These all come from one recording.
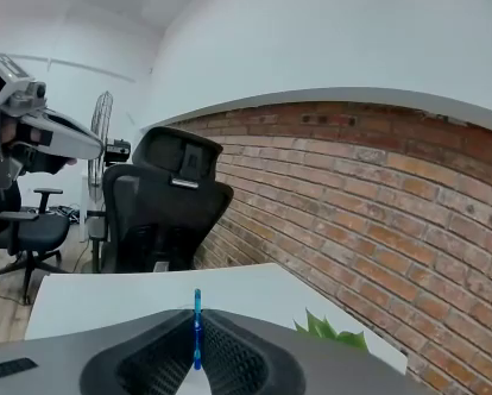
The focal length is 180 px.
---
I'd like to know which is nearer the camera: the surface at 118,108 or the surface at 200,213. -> The surface at 200,213.
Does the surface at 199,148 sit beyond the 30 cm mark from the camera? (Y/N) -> Y.
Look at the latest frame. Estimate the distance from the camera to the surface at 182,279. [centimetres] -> 43.0 cm.
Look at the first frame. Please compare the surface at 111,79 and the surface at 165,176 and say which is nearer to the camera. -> The surface at 165,176.
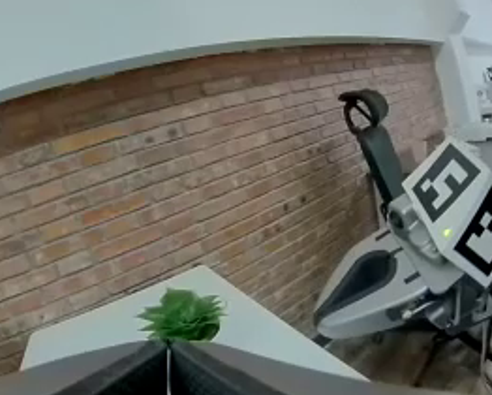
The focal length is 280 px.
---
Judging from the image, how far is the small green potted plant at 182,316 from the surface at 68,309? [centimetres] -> 54.0 cm.
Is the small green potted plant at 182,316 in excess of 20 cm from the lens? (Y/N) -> Y.
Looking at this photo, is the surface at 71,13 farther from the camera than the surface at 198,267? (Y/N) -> N.
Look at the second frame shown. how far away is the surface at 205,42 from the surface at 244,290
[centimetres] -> 91.1 cm.
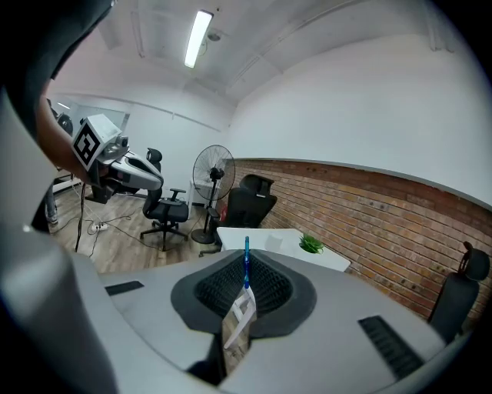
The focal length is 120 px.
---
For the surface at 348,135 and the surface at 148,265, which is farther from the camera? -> The surface at 148,265.
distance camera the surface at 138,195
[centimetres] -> 214.5 cm.
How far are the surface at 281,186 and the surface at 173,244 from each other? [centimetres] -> 161.7 cm.
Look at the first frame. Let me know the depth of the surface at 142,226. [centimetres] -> 63.1 cm.
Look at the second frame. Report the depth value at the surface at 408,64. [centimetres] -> 197.0 cm.
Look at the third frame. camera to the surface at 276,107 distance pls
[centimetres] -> 143.3 cm.
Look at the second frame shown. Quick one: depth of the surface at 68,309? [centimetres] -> 72.2 cm.
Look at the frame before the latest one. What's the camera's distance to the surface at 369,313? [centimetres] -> 23.4 cm.
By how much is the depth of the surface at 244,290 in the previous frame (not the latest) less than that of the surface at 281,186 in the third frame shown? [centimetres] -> 25.5 cm.
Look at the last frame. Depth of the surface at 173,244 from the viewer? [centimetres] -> 136.2 cm.
